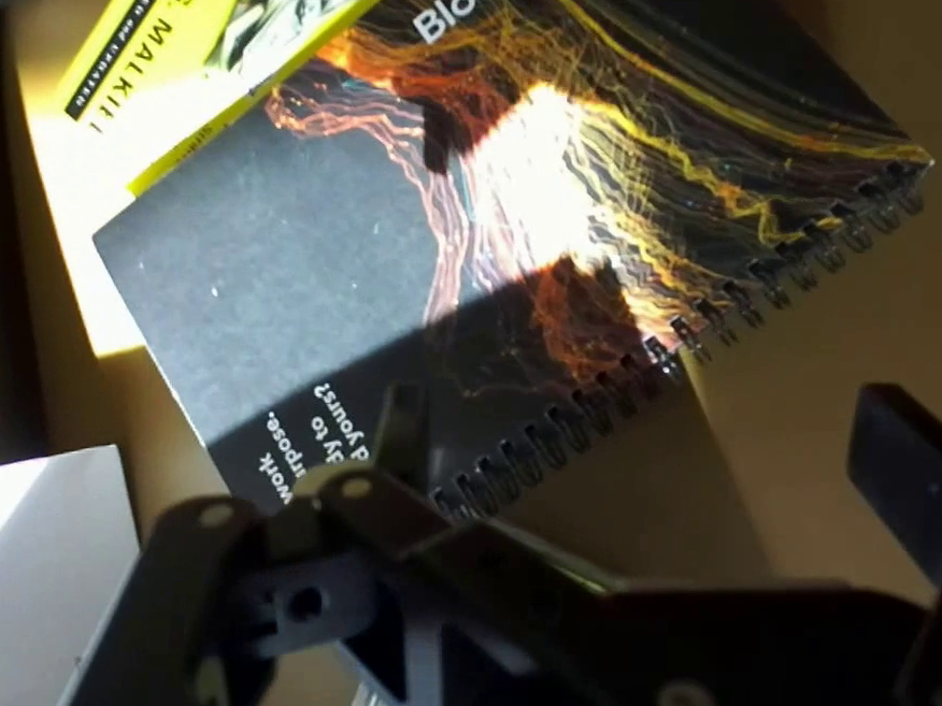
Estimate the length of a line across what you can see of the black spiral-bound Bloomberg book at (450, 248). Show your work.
Actual span ≈ 22.6 cm
Edges: (197, 433), (778, 10)
Apparent span = √((778 - 197)² + (433 - 10)²) = 719 px
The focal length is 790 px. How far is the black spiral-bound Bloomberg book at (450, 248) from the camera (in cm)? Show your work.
Depth = focal length × actual span / apparent span = 790 × 22.6 / 719 = 24.8 cm
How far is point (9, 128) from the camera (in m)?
0.430
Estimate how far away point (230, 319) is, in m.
0.273
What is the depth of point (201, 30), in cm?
29.9
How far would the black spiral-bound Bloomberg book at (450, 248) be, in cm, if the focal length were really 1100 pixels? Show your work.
Depth = focal length × actual span / apparent span = 1100 × 22.6 / 719 = 34.6 cm
